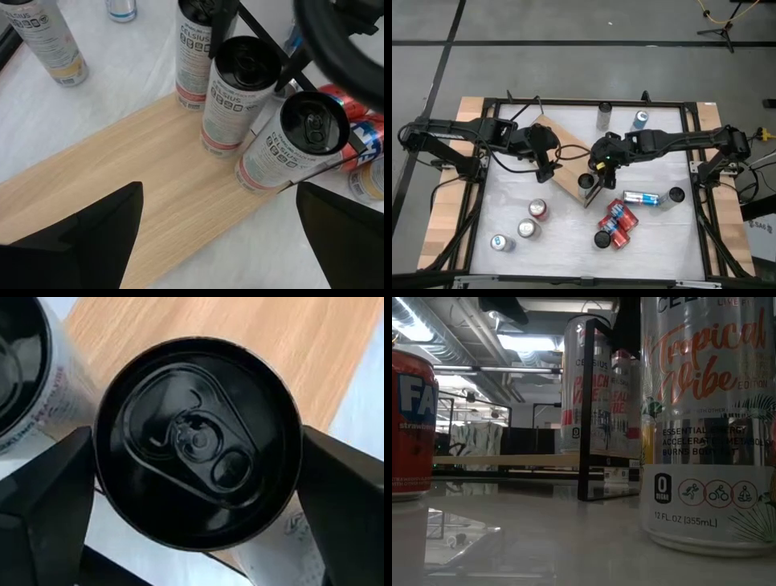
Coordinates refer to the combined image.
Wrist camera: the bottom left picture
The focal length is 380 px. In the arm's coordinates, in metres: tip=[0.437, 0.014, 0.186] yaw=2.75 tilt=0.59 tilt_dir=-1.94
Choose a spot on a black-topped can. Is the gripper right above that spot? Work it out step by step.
Black-topped can: at (198, 442)
Going straight down, the gripper lands at: (193, 450)
Gap right in the image ≈ 0.000 m
Gap up in the image ≈ 0.001 m
Image right, in the arm's axes = (cos(yaw), sin(yaw)) = (cos(2.75), sin(2.75)) = (-0.924, 0.382)
Image up, in the arm's axes = (-sin(yaw), cos(yaw)) = (-0.382, -0.924)
Move = gap right · image right + gap up · image up = 0.000 · (-0.924, 0.382) + 0.001 · (-0.382, -0.924) = (0.000, -0.001) m
Target = tip + move = (0.437, 0.014) + (0.000, -0.001) = (0.437, 0.013) m
Distance to move = √(0.000² + (-0.001)²) = 0.001 m
Lined up (within 0.02 m)? 0.001 < 0.02, so yes
